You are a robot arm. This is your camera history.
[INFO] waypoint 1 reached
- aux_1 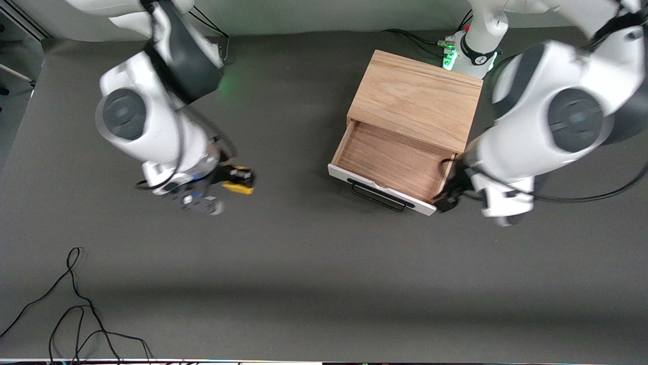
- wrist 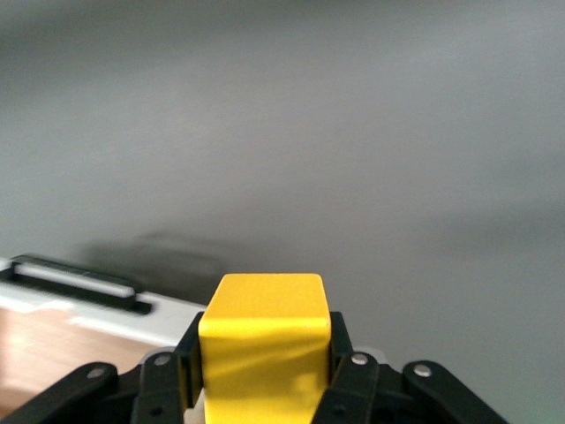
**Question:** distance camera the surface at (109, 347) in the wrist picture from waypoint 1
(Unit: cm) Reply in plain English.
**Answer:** The camera sees the surface at (109, 347) in the wrist picture from waypoint 1 at a depth of 43.2 centimeters.

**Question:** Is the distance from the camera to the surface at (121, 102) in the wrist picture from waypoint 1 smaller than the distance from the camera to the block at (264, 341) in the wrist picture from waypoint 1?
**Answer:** no

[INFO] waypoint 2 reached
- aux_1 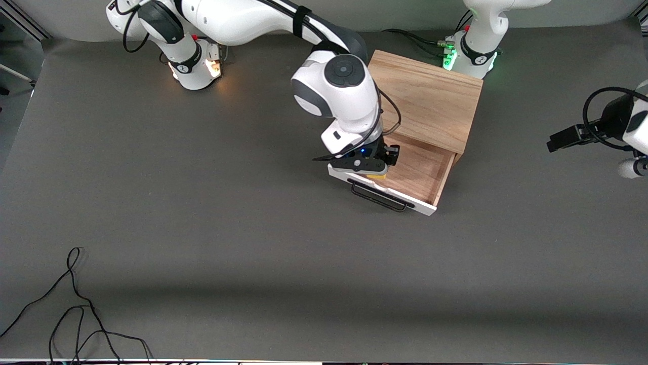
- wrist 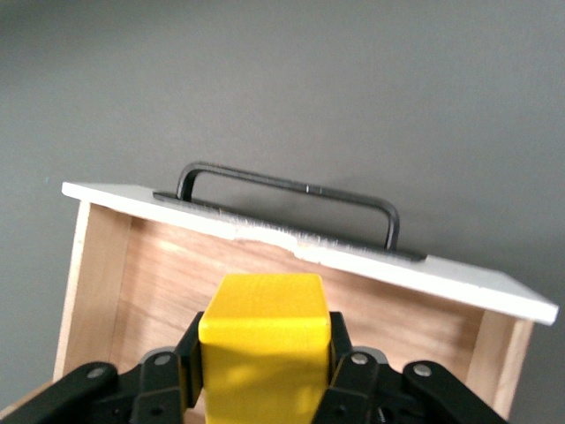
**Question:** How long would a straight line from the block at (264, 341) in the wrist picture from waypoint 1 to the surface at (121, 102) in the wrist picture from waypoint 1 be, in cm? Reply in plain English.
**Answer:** From the block at (264, 341) in the wrist picture from waypoint 1 to the surface at (121, 102) in the wrist picture from waypoint 1 it is 46.1 centimeters.

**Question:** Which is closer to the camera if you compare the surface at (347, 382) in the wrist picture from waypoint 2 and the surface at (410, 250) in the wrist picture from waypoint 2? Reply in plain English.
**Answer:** Of the surface at (347, 382) in the wrist picture from waypoint 2 and the surface at (410, 250) in the wrist picture from waypoint 2, the camera is closer to the surface at (347, 382) in the wrist picture from waypoint 2.

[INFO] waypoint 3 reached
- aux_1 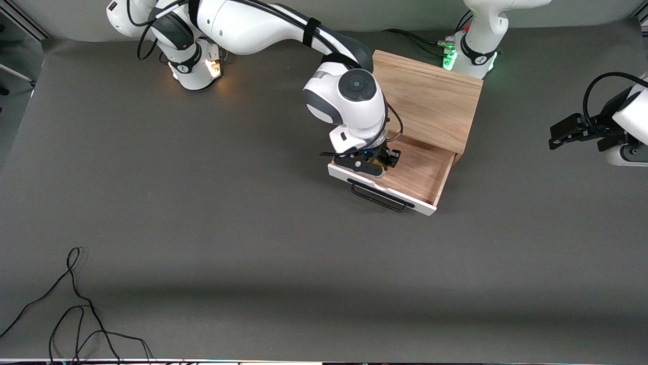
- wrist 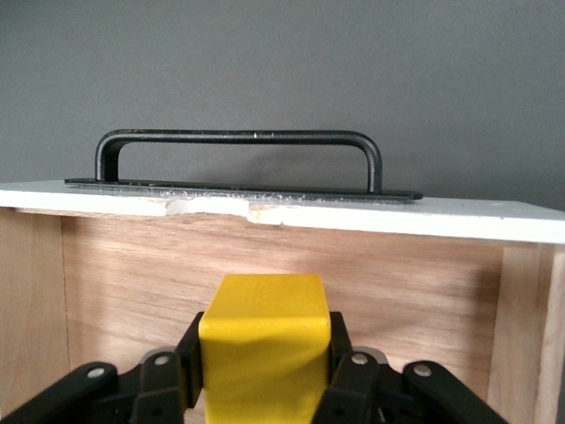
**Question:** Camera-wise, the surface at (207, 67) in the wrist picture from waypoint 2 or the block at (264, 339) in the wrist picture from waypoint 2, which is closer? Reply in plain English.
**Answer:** From the camera's viewpoint, the closer of the surface at (207, 67) in the wrist picture from waypoint 2 and the block at (264, 339) in the wrist picture from waypoint 2 is the block at (264, 339) in the wrist picture from waypoint 2.

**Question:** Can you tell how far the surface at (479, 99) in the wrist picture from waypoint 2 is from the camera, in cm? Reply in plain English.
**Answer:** The surface at (479, 99) in the wrist picture from waypoint 2 has a depth from the camera of 33.0 centimeters.

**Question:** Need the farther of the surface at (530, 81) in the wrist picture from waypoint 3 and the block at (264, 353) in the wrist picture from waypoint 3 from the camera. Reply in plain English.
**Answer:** Between the surface at (530, 81) in the wrist picture from waypoint 3 and the block at (264, 353) in the wrist picture from waypoint 3, the more distant from the lens is the surface at (530, 81) in the wrist picture from waypoint 3.

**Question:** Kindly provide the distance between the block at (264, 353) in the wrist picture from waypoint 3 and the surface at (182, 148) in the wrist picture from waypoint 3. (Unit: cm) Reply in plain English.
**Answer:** The distance separating the block at (264, 353) in the wrist picture from waypoint 3 and the surface at (182, 148) in the wrist picture from waypoint 3 is roughly 25.7 centimeters.

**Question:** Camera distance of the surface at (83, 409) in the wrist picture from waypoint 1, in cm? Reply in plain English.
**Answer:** The surface at (83, 409) in the wrist picture from waypoint 1 appears at a camera distance of 9.8 centimeters.

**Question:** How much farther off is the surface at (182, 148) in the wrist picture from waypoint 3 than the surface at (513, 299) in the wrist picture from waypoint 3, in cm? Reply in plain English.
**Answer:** The surface at (182, 148) in the wrist picture from waypoint 3 sits deeper in the scene than the surface at (513, 299) in the wrist picture from waypoint 3, by 15.8 centimeters.

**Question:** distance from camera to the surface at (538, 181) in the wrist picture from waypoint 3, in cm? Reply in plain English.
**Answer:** The z-distance from the camera to the surface at (538, 181) in the wrist picture from waypoint 3 is 28.6 centimeters.

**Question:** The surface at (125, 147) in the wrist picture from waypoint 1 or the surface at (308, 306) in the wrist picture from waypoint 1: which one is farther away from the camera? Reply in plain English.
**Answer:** Of the surface at (125, 147) in the wrist picture from waypoint 1 and the surface at (308, 306) in the wrist picture from waypoint 1, the one sitting further away is the surface at (125, 147) in the wrist picture from waypoint 1.

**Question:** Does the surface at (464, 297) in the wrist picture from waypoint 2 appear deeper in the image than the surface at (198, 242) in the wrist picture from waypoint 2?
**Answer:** no

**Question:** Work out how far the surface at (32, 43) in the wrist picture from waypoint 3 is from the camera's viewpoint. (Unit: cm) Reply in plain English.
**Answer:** From the look of it, the surface at (32, 43) in the wrist picture from waypoint 3 is 34.6 centimeters from the camera.

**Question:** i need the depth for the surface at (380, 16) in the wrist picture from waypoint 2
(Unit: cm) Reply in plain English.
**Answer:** The surface at (380, 16) in the wrist picture from waypoint 2 lies at roughly 34.3 centimeters from the camera.

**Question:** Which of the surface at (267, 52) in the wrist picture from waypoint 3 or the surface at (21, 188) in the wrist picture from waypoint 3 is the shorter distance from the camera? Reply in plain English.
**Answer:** Of the surface at (267, 52) in the wrist picture from waypoint 3 and the surface at (21, 188) in the wrist picture from waypoint 3, the camera is closer to the surface at (21, 188) in the wrist picture from waypoint 3.

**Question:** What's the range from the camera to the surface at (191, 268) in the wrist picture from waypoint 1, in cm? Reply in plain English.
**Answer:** The distance from the camera to the surface at (191, 268) in the wrist picture from waypoint 1 is 52.4 centimeters.

